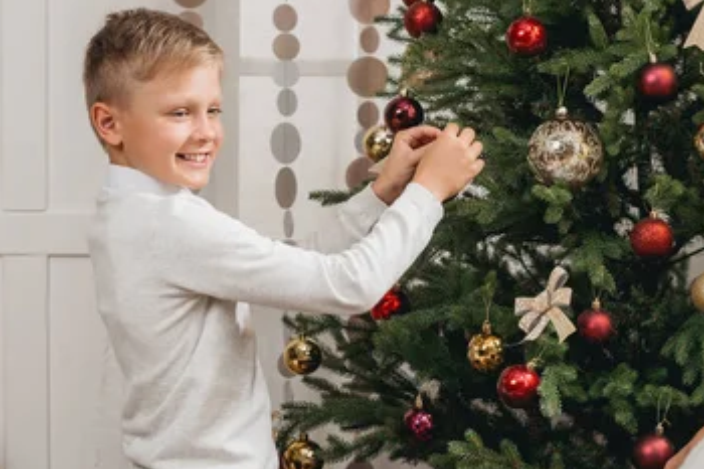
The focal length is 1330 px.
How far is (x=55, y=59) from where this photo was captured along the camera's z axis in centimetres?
308

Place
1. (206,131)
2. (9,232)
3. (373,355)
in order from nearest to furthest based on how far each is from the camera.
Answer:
(206,131) < (373,355) < (9,232)

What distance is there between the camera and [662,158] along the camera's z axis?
2.19m

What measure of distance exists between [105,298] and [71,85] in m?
1.12

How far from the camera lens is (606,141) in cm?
206

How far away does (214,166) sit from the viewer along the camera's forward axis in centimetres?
314

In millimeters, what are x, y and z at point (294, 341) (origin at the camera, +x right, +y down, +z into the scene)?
(-107, 199, 2490)

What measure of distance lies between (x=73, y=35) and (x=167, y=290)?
125 cm

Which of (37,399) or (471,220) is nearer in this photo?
(471,220)

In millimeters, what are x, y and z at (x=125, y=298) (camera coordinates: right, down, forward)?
(-343, 98, 2034)

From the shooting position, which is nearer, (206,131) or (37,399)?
(206,131)

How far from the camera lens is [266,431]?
83.0 inches

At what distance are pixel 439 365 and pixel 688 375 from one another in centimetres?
46

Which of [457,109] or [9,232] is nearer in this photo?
[457,109]

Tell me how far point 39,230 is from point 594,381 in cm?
147

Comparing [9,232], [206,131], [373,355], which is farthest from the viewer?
[9,232]

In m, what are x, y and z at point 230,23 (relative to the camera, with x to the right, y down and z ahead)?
(-0.28, -0.49, 3.12)

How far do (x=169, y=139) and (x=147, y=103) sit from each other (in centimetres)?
7

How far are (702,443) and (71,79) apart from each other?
88.7 inches

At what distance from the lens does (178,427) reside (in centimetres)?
203

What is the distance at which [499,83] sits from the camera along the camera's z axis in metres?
2.23

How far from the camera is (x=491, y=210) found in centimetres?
214

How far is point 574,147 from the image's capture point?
202 cm
